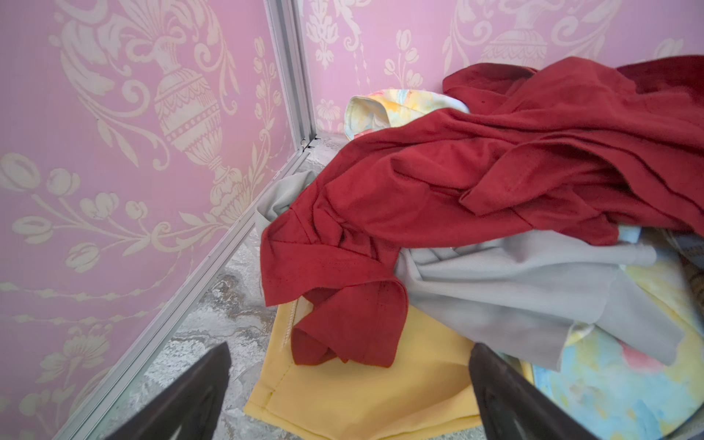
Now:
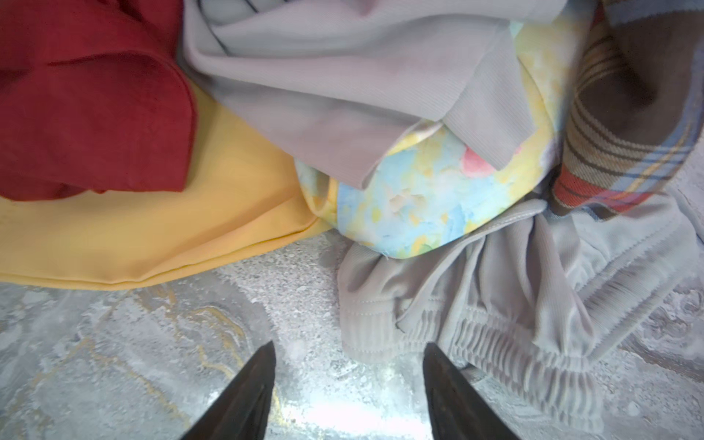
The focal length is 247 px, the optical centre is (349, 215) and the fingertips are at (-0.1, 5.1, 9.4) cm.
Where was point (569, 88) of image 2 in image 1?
[693, 303]
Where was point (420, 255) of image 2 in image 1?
out of view
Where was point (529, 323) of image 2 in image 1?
out of view
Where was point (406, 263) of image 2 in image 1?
out of view
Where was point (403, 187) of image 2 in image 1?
[576, 377]
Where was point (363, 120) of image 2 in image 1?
[532, 321]
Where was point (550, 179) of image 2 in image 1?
out of view
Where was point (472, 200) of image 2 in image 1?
[653, 397]
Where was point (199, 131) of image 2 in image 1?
[403, 324]
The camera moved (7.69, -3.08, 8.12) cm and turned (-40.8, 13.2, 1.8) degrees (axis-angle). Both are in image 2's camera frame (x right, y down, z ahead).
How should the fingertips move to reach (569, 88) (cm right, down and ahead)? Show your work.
Match in image 1: (693, 303)
Lens distortion: small, but non-square pixels can throw off triangulation
Estimated depth ≈ 12.1 cm
Right of the camera ≈ 10.8 cm
Down from the camera ≈ -5.8 cm
From the fingertips = (right, down, depth) - fingertips = (10.8, -5.8, 12.1) - (-0.1, 5.1, 9.4) = (10.9, -10.9, 2.7) cm
Is that point where the fingertips would close? no
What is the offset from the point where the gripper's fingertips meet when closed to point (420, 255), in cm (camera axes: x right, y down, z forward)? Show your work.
Match in image 1: out of view, so can't triangulate
Estimated depth ≈ 14.9 cm
Right of the camera ≈ 4.3 cm
Down from the camera ≈ 2.2 cm
From the fingertips = (right, down, depth) - fingertips = (4.3, 2.2, 14.9) - (-0.1, 5.1, 9.4) = (4.4, -2.9, 5.5) cm
Is that point where the fingertips would close? no
